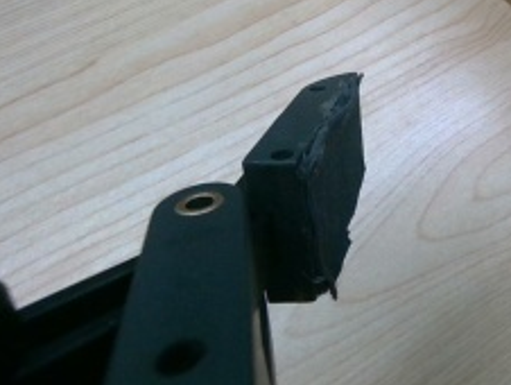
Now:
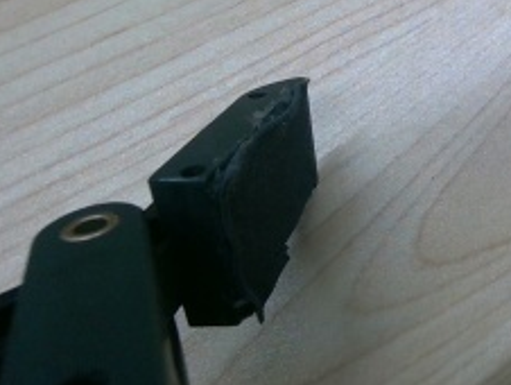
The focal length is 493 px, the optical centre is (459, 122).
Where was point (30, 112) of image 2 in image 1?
[69, 198]
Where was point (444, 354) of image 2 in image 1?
[350, 364]
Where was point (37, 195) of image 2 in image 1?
[72, 258]
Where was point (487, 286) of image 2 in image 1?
[383, 317]
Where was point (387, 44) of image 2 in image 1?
hidden
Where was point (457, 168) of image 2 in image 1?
[369, 235]
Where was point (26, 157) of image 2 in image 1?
[65, 231]
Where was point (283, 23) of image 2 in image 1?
[253, 132]
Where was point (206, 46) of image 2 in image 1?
[198, 149]
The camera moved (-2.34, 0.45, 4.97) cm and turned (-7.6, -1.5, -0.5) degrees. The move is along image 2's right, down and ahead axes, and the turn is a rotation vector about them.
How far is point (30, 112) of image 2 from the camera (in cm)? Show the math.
In image 1: (69, 198)
Lens distortion: too large to triangulate
Depth by eye ~ 10.8 cm
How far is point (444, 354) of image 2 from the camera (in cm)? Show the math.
In image 1: (350, 364)
Lens distortion: small
Without the rotation = (350, 364) rotated by (7.6, 1.5, 0.5) degrees = (367, 286)
Parallax in x = 367 - 444 = -77 px
Pixels from centre = 367 - 459 = -92 px
Depth = (focal length * move right - pixels from centre * move ahead) / parallax = (493 * (-2.34) - (-92) * 4.97) / (-77) = (-1153.62 - (-457.24)) / (-77) = -696.38 / (-77) = 9.0 cm
